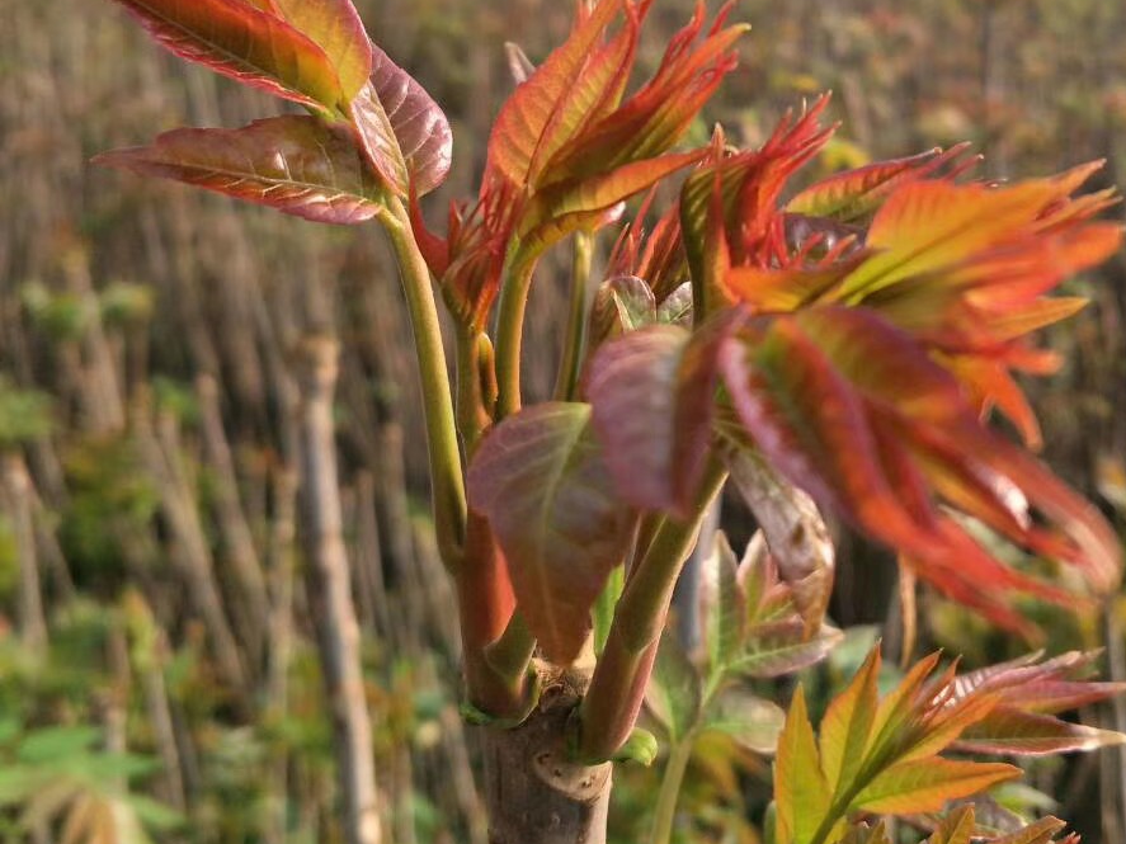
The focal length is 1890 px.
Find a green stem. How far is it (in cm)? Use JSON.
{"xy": [432, 390], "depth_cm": 29.2}
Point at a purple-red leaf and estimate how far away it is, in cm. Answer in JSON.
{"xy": [267, 165], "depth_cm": 28.4}
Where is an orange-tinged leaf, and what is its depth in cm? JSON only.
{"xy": [211, 29], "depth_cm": 27.9}
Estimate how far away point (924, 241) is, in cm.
24.9
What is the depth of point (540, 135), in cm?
28.9
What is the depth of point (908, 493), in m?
0.237
